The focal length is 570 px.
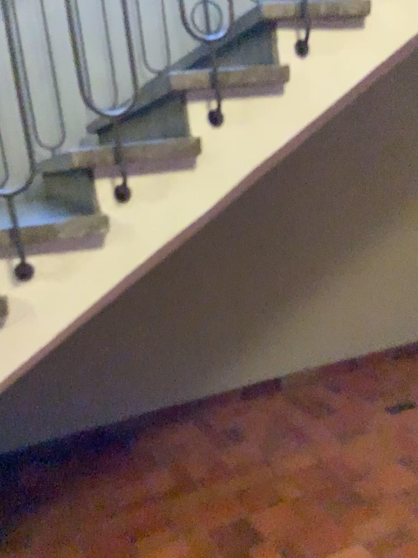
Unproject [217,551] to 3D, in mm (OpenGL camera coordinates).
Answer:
(34, -1121, -2346)

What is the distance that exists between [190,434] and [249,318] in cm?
83

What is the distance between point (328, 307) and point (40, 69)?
233 centimetres

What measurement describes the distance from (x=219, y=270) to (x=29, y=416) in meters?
1.42

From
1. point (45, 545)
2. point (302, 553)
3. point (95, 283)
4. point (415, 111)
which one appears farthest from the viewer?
point (415, 111)

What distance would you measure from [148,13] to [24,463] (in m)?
2.58

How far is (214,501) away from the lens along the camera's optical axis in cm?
269

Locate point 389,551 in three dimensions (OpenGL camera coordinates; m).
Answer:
(0.71, -1.07, -2.24)

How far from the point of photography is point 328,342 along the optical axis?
396cm

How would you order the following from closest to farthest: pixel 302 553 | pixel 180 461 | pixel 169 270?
1. pixel 302 553
2. pixel 180 461
3. pixel 169 270

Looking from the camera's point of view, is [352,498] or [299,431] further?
[299,431]

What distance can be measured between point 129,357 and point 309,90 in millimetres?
2174

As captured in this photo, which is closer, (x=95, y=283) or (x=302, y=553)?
(x=95, y=283)

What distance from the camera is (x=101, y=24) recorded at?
10.1ft

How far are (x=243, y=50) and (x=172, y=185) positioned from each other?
0.49 m

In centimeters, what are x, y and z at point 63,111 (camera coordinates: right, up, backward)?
(-78, 90, -308)

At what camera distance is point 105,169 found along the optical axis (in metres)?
1.52

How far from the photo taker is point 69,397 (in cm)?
336

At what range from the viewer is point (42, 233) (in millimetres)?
1527

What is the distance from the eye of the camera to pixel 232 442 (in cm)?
323

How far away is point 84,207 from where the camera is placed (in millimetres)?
2283

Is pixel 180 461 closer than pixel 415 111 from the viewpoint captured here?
Yes

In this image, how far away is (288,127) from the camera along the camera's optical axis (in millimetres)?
1687
